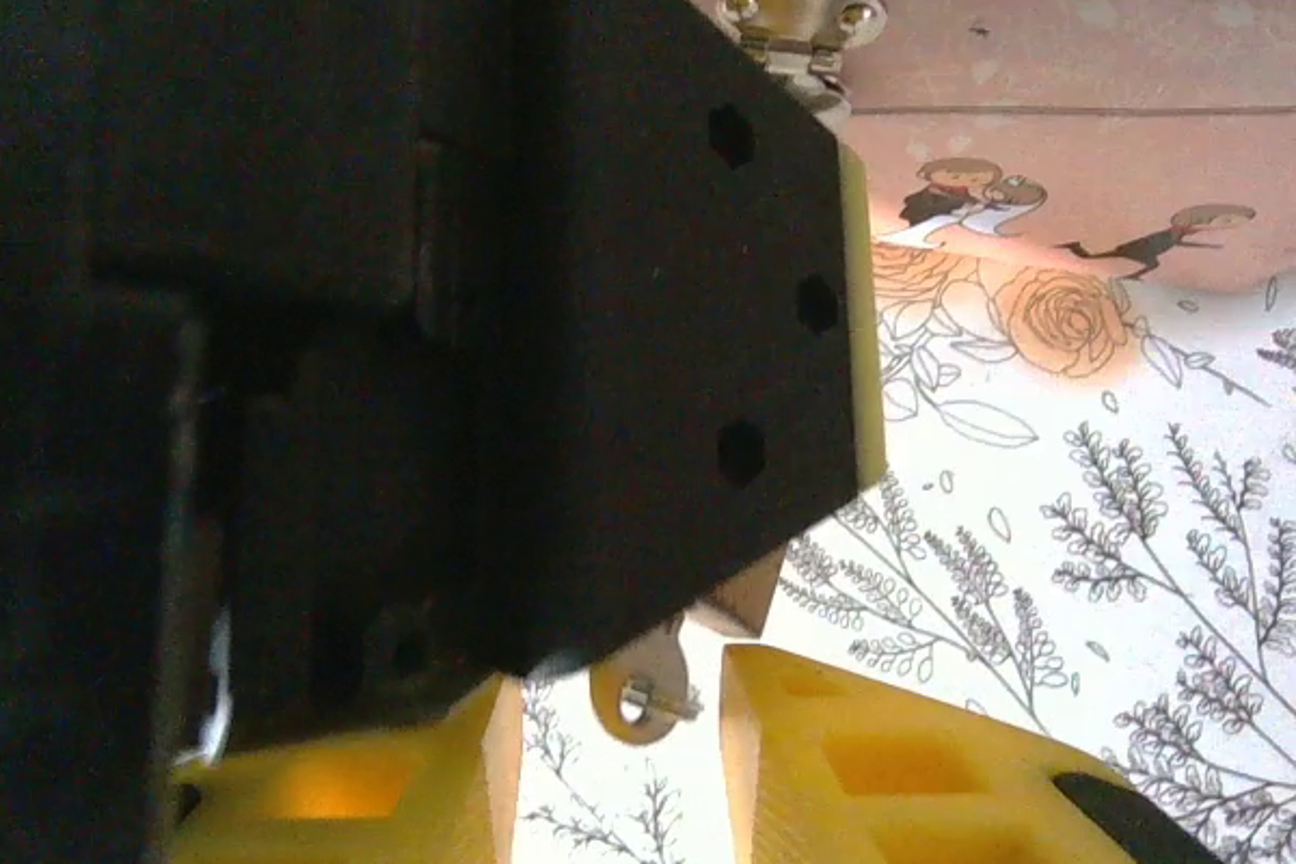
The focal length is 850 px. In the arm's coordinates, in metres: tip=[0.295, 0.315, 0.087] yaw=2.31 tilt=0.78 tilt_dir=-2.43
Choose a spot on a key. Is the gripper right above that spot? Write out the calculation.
Key: pixel (644, 690)
Spot straight below the gripper: (617, 687)
Offset right in the picture ≈ 0.003 m
Offset up in the picture ≈ -0.001 m
Picture right, in the arm's axes = (cos(yaw), sin(yaw)) = (cos(2.31), sin(2.31)) = (-0.674, 0.739)
Picture up, in the arm's axes = (-sin(yaw), cos(yaw)) = (-0.739, -0.674)
Move = offset right × picture right + offset up × picture up = 0.003 × (-0.674, 0.739) + (-0.001) × (-0.739, -0.674) = (-0.001, 0.003) m
New position = tip + move = (0.295, 0.315) + (-0.001, 0.003) = (0.294, 0.318) m
Distance to move = √((-0.001)² + 0.003²) = 0.003 m
Lined up (within 0.02 m)? 0.003 < 0.02, so yes
